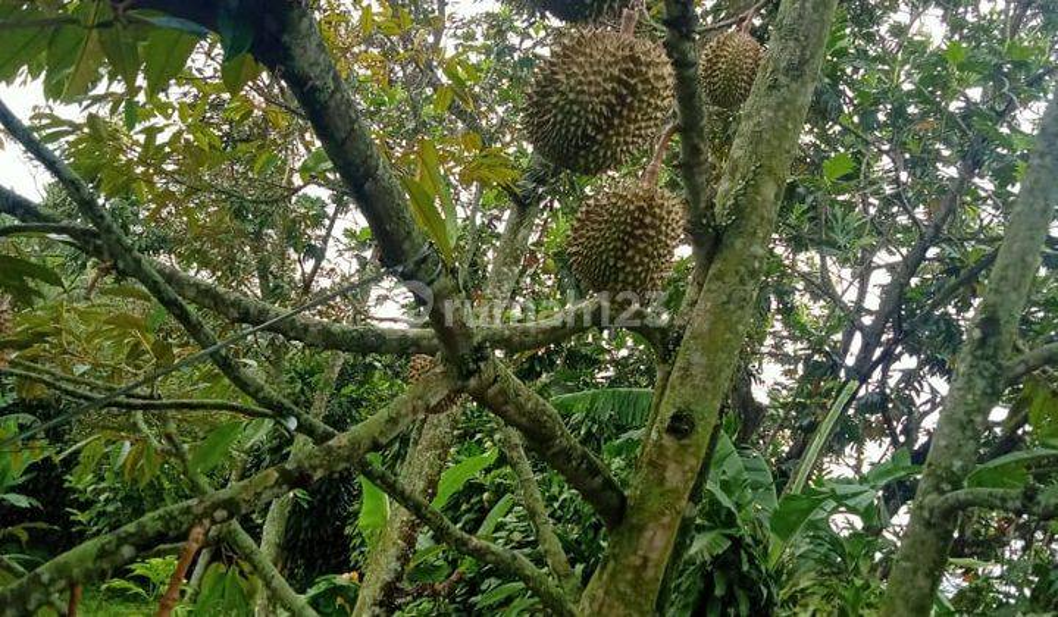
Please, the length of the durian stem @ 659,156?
10 centimeters.
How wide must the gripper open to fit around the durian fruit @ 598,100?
19 centimeters.
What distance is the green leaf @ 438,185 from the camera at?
121 centimeters.
